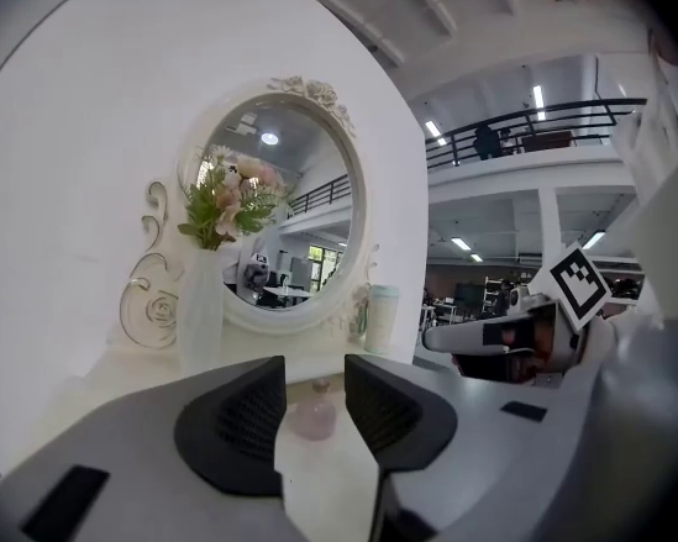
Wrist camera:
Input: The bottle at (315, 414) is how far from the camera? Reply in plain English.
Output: Depth: 33.1 cm.
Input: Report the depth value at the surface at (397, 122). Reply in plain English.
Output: I'd say 74.2 cm.
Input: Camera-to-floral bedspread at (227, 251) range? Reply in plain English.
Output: The camera can't see the floral bedspread from here.
